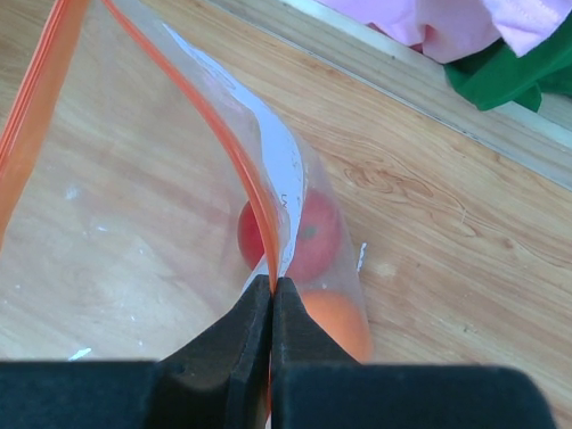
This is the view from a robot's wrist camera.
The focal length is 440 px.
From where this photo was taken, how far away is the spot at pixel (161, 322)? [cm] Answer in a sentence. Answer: The spot at pixel (161, 322) has a depth from the camera of 35.5 cm.
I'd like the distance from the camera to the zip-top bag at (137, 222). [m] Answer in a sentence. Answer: The z-distance from the camera to the zip-top bag at (137, 222) is 0.375 m.
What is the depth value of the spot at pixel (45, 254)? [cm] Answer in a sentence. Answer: Measured from the camera, the spot at pixel (45, 254) is 36.3 cm away.
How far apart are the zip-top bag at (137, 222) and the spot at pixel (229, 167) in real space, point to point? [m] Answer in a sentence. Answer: The vector from the zip-top bag at (137, 222) to the spot at pixel (229, 167) has a length of 0.091 m.
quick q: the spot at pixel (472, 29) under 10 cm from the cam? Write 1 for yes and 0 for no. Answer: 0
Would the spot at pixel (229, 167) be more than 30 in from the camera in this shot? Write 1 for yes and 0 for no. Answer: 0
